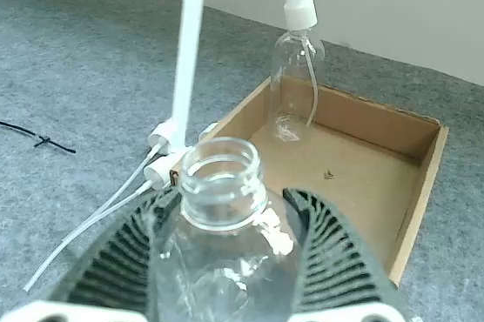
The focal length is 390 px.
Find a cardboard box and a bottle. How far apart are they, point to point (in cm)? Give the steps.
Cardboard box: at (369, 156), depth ≈ 33.4 cm
Bottle: at (298, 56), depth ≈ 30.0 cm
Offset in the image plane ≈ 10.3 cm
Depth offset = 33.4 - 30.0 = 3.4 cm
Straight-line distance = √(offset in the image plane² + depth offset²) = √(10.3² + 3.4²) = 10.8 cm
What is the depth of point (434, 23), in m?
0.42
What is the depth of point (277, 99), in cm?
33.3
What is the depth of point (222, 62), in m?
0.46
